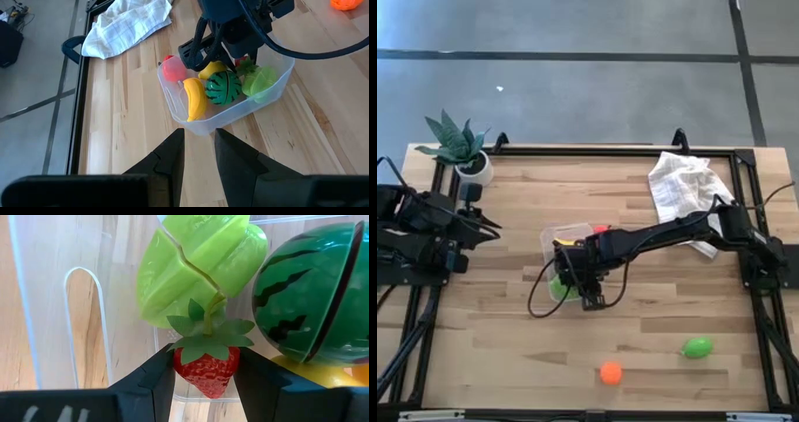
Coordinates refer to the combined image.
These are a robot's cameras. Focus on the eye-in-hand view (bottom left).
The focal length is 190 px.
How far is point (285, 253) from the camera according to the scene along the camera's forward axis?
0.256 feet

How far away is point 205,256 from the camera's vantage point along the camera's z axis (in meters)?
0.082

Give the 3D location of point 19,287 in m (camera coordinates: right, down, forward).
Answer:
(-0.123, -0.024, 0.137)

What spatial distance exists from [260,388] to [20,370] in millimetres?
169

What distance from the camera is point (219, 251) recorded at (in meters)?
0.082

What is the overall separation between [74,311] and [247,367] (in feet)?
0.409

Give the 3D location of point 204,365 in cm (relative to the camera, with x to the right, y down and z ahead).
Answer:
(0.8, 2.1, 8.3)

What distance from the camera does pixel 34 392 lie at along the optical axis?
0.036 meters

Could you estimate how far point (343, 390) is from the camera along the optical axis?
0.125 feet

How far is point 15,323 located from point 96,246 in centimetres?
8.5

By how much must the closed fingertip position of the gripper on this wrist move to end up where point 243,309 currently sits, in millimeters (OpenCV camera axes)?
(29, -25, 20)

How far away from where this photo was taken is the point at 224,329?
0.310 feet

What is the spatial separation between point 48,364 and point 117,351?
54 millimetres

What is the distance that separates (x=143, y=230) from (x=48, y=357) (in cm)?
11.7

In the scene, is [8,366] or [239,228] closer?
[239,228]

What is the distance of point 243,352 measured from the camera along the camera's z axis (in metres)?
0.091

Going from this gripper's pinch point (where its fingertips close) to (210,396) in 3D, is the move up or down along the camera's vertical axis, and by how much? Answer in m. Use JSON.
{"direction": "down", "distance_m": 0.022}

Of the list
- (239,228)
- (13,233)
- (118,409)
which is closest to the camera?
(118,409)

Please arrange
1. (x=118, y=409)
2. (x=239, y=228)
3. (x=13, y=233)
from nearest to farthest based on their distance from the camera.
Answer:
(x=118, y=409) → (x=239, y=228) → (x=13, y=233)

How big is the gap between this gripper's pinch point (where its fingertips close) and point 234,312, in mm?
39

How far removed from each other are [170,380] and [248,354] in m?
0.038

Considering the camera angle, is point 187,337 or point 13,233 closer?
point 187,337

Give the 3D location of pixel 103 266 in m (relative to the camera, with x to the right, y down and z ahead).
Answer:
(-0.060, -0.038, 0.135)

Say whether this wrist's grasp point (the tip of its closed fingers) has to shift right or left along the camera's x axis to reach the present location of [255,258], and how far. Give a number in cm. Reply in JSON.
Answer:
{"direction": "right", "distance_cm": 2.1}

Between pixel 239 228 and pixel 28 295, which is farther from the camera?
pixel 28 295

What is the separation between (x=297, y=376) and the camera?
66 mm

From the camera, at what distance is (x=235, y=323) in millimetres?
97
